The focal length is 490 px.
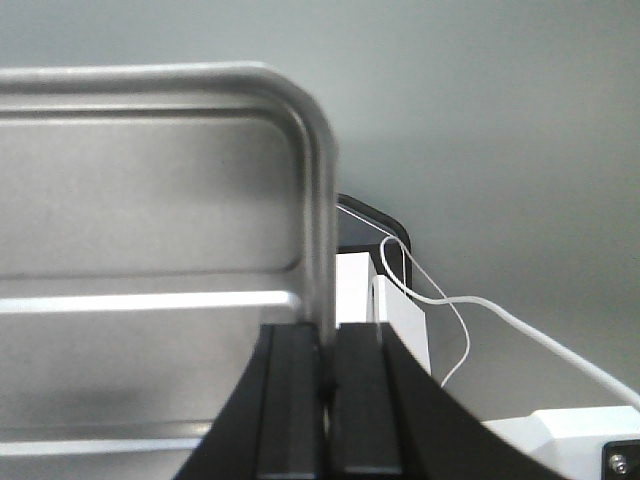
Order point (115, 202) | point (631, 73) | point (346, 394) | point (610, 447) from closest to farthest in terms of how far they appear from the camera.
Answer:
point (346, 394)
point (115, 202)
point (610, 447)
point (631, 73)

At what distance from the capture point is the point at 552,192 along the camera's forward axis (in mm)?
1024

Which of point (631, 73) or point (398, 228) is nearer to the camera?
point (631, 73)

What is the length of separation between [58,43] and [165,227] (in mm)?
1099

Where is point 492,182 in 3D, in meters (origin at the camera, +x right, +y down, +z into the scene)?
(0.355, -0.084, 1.020)

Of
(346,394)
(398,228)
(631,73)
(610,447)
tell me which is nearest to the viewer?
(346,394)

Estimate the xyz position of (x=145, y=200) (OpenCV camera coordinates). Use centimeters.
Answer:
(-4.8, -0.6, 13.5)

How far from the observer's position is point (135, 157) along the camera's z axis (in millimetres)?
130

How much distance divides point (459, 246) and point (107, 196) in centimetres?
100.7

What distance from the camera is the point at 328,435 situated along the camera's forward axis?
0.298ft

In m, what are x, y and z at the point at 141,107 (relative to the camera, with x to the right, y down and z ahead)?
(-0.044, -0.029, 0.122)

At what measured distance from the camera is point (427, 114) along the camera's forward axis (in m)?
0.99

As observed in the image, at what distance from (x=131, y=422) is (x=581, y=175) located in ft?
3.49

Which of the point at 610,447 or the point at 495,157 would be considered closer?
the point at 610,447

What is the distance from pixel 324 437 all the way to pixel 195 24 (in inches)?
39.79

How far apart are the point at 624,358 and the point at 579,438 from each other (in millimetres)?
936

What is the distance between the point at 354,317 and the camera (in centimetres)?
58.0

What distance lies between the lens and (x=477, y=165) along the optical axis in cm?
101.2

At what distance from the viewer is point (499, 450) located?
7.4cm

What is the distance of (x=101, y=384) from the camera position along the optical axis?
0.500ft

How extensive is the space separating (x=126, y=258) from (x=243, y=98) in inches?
2.35

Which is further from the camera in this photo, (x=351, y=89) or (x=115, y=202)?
(x=351, y=89)

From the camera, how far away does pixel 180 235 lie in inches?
5.45
